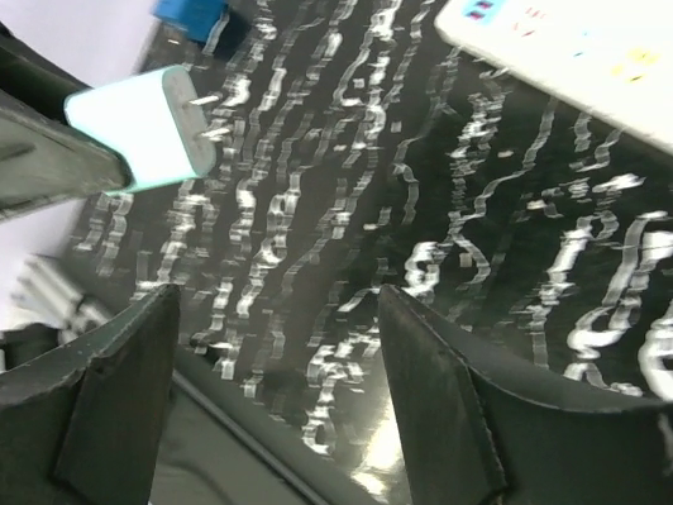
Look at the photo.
Which way is the plug from the gripper, left or right? Answer: left
Give the depth of the plug relative to the camera. A rough figure will do. Answer: about 181 mm
